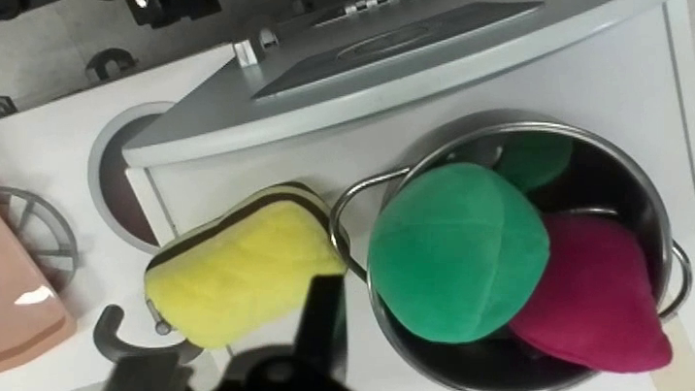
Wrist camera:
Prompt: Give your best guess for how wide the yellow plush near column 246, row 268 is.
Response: Roughly 4.9 cm.

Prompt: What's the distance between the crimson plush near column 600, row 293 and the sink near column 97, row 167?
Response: ~58.0 cm

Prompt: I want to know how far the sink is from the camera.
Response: 69.8 cm from the camera.

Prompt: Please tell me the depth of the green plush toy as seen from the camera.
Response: Depth: 23.5 cm.

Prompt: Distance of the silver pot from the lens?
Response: 28.6 cm or so.

